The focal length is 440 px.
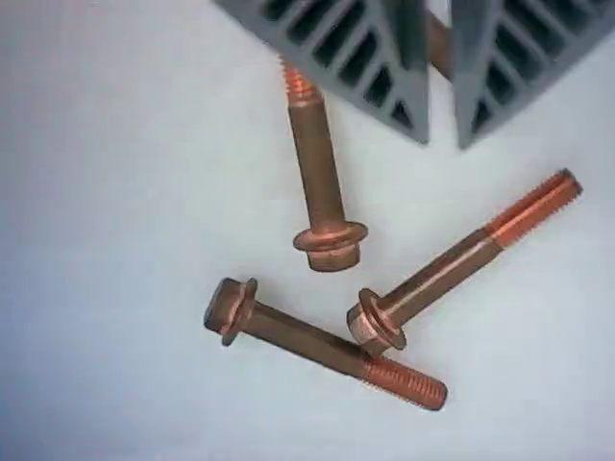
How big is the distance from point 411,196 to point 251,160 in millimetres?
51

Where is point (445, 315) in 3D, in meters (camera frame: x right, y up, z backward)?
(0.049, -0.030, -0.146)

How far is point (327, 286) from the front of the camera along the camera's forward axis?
0.484ft

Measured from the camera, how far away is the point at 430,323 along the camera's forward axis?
0.485 ft

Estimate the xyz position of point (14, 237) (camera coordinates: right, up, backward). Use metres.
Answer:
(-0.096, -0.004, -0.149)

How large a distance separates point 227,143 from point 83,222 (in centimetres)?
5.6

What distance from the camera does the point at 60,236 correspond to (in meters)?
0.148

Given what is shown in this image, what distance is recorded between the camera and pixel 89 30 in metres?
0.128

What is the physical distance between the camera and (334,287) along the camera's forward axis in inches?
5.81

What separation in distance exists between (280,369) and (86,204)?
3.43 inches

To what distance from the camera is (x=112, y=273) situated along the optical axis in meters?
0.150

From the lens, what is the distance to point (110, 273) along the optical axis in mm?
150

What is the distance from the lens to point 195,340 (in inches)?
6.15

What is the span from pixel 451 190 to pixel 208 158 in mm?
76

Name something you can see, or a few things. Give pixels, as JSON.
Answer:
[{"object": "crossing bolt", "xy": [317, 340]}, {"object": "gripped bolt", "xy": [437, 43]}, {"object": "slanted bolt", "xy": [471, 254]}]
